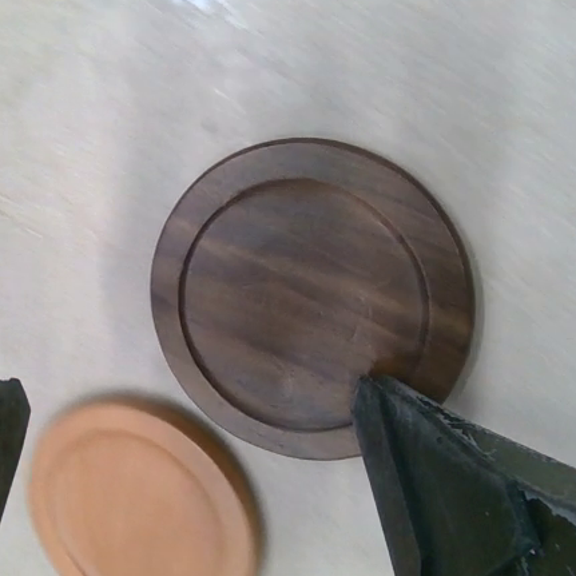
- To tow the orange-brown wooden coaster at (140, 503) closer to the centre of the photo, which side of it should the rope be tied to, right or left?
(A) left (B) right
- (B)
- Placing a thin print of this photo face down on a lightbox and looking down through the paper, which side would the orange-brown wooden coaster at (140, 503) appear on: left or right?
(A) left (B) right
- (B)
